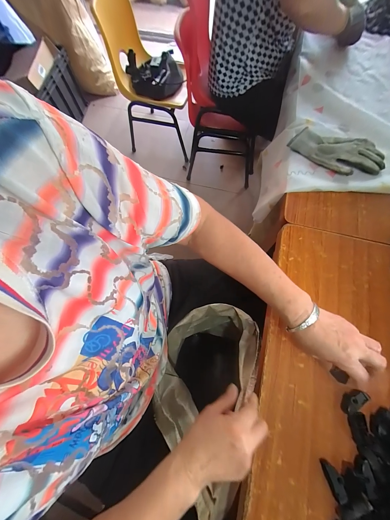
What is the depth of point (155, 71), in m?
1.019
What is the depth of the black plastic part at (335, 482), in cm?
30.6
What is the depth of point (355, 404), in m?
0.335
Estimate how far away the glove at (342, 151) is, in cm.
51.0
